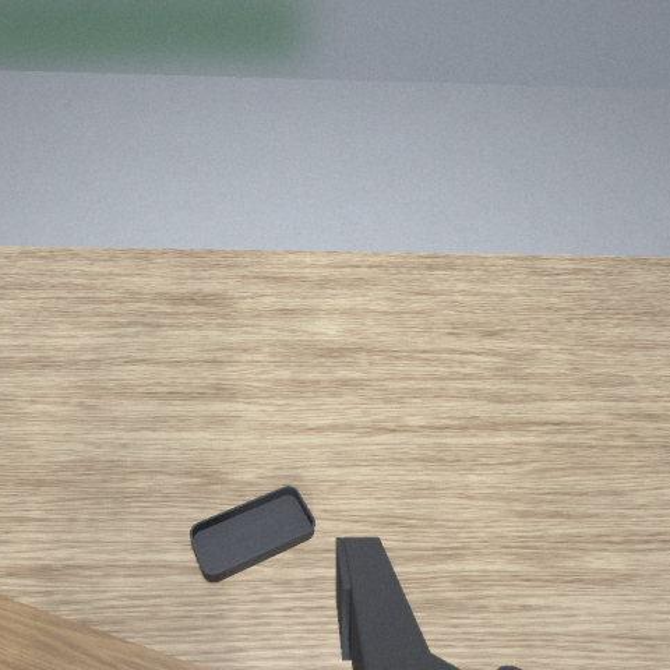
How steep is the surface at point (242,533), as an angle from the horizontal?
0 degrees

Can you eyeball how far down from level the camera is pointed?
39 degrees

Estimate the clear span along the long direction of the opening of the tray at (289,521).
3.1 inches

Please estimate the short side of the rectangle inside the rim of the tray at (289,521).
1.4 inches

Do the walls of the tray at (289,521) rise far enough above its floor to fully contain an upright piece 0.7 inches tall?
No

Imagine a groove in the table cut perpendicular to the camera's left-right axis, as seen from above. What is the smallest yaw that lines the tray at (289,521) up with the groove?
56 degrees

